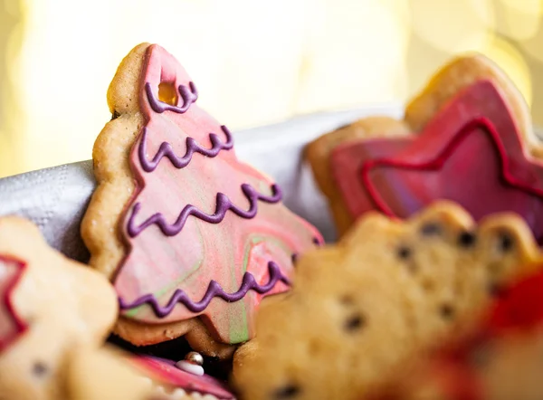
Judging true size, the larger of the purple icing zigzag line seen at (209, 294) and the pink glazed cookie seen at (185, 214) is the pink glazed cookie.
The range from the camera to the pink glazed cookie seen at (185, 214) is 10 in.
Along the camera's viewing axis, the purple icing zigzag line seen at (209, 294) is 10 in out.
